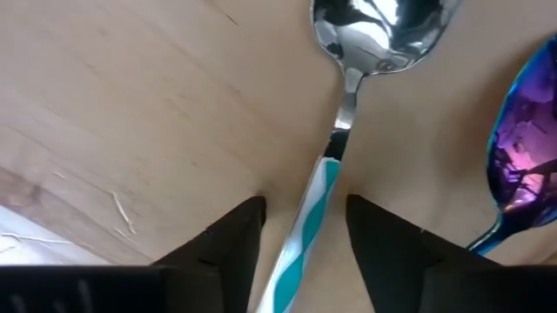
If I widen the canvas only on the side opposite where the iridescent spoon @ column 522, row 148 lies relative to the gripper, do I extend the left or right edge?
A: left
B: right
A
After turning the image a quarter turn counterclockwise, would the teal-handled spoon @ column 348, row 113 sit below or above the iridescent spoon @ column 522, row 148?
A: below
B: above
A
